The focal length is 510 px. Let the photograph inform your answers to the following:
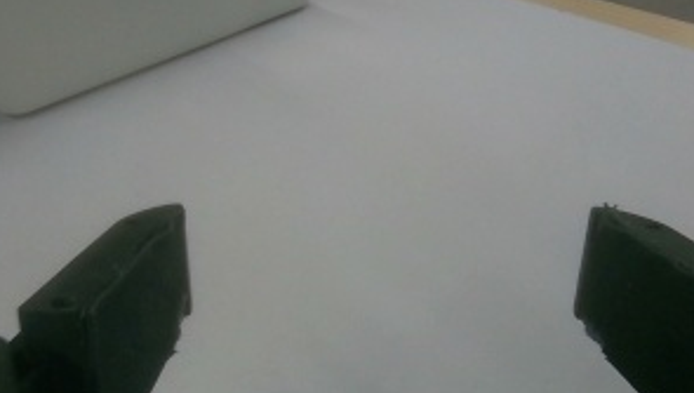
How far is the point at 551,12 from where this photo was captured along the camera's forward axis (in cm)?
42.4

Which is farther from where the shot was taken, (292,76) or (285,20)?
(285,20)

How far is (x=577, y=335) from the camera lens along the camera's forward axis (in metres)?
0.204

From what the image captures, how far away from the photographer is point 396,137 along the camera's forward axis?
0.999ft

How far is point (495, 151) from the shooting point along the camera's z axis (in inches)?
11.48

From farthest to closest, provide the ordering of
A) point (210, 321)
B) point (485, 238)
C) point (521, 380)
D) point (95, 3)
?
point (95, 3)
point (485, 238)
point (210, 321)
point (521, 380)

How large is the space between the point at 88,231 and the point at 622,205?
10.53 inches

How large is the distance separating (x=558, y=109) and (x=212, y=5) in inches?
10.03

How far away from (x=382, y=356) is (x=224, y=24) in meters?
0.296

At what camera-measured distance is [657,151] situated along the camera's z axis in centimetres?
28.7

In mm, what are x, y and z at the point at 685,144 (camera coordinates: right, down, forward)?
(191, -29, 291)

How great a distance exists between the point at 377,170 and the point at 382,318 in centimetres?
9.5

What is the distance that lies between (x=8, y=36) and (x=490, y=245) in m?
0.300

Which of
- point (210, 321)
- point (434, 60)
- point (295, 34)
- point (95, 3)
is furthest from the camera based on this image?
point (295, 34)

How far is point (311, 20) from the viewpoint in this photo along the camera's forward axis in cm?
42.7

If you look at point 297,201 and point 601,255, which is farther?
point 297,201

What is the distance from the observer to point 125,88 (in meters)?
0.355

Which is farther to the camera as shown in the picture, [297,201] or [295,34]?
[295,34]

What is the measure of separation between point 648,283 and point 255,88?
0.302 m

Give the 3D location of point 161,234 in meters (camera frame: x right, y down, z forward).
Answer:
(-0.029, 0.006, 0.080)

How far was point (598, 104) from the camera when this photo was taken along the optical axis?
32.3cm

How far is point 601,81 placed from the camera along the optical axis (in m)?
0.344

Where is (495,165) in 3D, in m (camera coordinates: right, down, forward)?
(0.081, -0.017, 0.282)
